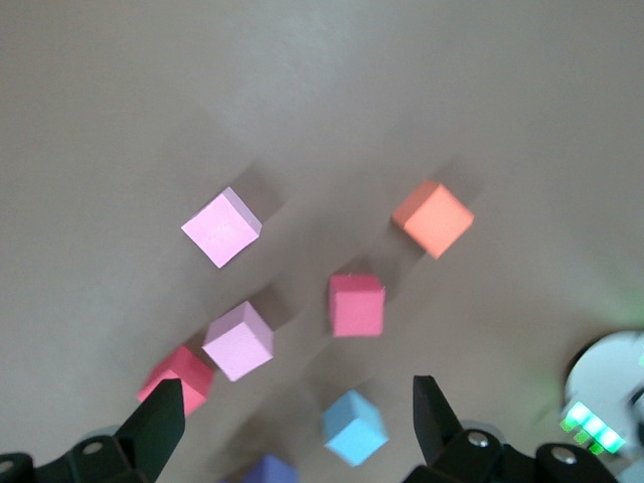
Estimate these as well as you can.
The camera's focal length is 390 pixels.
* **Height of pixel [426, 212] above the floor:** 5.8 cm
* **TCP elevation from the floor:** 34.2 cm
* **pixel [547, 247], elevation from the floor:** 0.0 cm
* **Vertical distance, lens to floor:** 48.3 cm
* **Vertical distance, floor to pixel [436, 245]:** 5.9 cm
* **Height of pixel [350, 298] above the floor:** 6.0 cm
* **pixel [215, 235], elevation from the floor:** 5.9 cm
